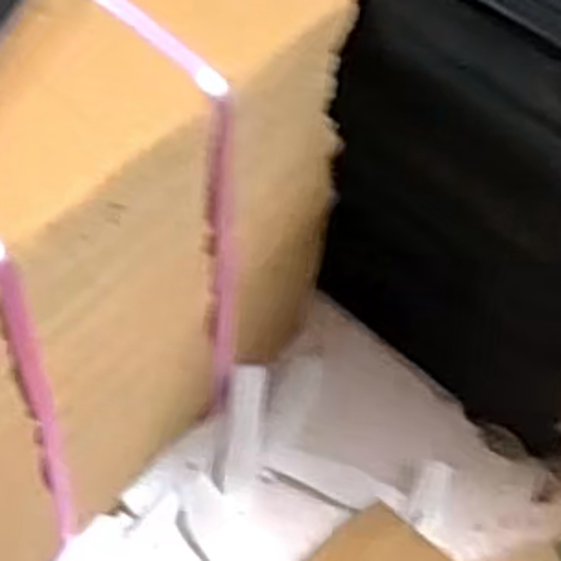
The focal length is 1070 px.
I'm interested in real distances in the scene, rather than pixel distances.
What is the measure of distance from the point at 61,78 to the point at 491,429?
38.1 centimetres

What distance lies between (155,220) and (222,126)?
0.051m

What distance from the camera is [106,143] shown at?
0.444 m

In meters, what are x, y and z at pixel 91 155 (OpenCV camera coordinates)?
(-0.078, -0.051, 0.439)

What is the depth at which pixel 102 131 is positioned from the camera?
0.445 meters

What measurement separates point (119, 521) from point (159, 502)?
28 millimetres

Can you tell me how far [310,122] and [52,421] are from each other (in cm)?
19.8

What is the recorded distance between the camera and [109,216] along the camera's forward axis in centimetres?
44.9

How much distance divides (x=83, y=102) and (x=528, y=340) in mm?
323

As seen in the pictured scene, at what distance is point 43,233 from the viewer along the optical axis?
417mm

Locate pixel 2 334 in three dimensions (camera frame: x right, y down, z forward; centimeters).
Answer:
(-11.5, 2.2, 43.3)

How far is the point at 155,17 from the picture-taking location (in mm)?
476

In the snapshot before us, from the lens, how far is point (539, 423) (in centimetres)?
67.6

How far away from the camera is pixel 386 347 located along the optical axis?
0.723 m

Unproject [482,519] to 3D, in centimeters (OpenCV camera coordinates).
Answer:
(12.4, 14.8, 67.1)

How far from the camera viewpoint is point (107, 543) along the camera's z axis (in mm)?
629

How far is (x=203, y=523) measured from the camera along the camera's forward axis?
0.642 metres

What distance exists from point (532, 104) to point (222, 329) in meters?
0.199
